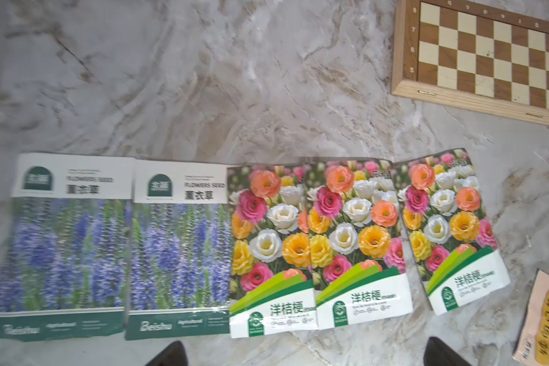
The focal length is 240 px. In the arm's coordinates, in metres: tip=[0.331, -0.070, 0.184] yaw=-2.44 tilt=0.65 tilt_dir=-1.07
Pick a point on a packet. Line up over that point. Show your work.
Packet: at (61, 287)
Where the gripper would land: (285, 294)
Error right in the image ≈ -0.219 m
Error up in the image ≈ 0.012 m
Image right, in the arm's axes = (cos(yaw), sin(yaw)) = (cos(-2.44), sin(-2.44)) = (-0.764, -0.645)
Image up, in the arm's axes = (-sin(yaw), cos(yaw)) = (0.645, -0.764)
Move = error right × image right + error up × image up = -0.219 × (-0.764, -0.645) + 0.012 × (0.645, -0.764) = (0.175, 0.132) m
New position = tip + move = (0.331, -0.070) + (0.175, 0.132) = (0.506, 0.062) m
Length of the move = √(0.175² + 0.132²) = 0.219 m
Lined up before the move (within 0.02 m)? 0.219 ≥ 0.02, so no
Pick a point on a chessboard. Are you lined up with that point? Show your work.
Chessboard: at (480, 58)
Where the gripper would land: (285, 294)
Error right in the image ≈ 0.243 m
Error up in the image ≈ 0.270 m
Image right, in the arm's axes = (cos(yaw), sin(yaw)) = (cos(-2.44), sin(-2.44)) = (-0.764, -0.645)
Image up, in the arm's axes = (-sin(yaw), cos(yaw)) = (0.645, -0.764)
Move = error right × image right + error up × image up = 0.243 × (-0.764, -0.645) + 0.270 × (0.645, -0.764) = (-0.012, -0.363) m
New position = tip + move = (0.331, -0.070) + (-0.012, -0.363) = (0.319, -0.433) m
Length of the move = √((-0.012)² + (-0.363)²) = 0.363 m
Lined up (within 0.02 m)? 0.363 ≥ 0.02, so no
